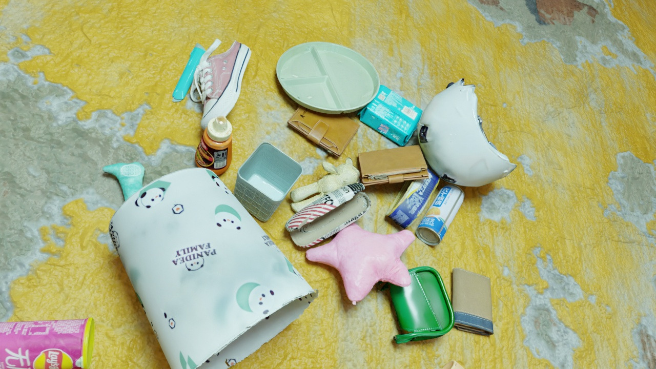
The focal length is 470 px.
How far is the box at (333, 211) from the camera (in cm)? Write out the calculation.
Endpoints: (291, 238), (366, 194)
Real size ≈ 16.1 cm
Size in pixels = sqrt((366 - 291)^2 + (238 - 194)^2) = 87 px
Depth = focal length * real size / size in pixels = 470 * 16.1 / 87 = 87.0 cm
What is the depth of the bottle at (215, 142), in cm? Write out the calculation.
Endpoints: (226, 118), (207, 168)
Real size ≈ 9.5 cm
Size in pixels = sqrt((226 - 207)^2 + (168 - 118)^2) = 53 px
Depth = focal length * real size / size in pixels = 470 * 9.5 / 53 = 84.2 cm
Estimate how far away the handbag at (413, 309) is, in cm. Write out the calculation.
Endpoints: (410, 269), (426, 339)
Real size ≈ 13.2 cm
Size in pixels = sqrt((426 - 410)^2 + (339 - 269)^2) = 72 px
Depth = focal length * real size / size in pixels = 470 * 13.2 / 72 = 86.2 cm
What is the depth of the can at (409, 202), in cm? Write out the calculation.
Endpoints: (430, 169), (396, 224)
Real size ≈ 13.0 cm
Size in pixels = sqrt((430 - 396)^2 + (224 - 169)^2) = 65 px
Depth = focal length * real size / size in pixels = 470 * 13.0 / 65 = 94.0 cm
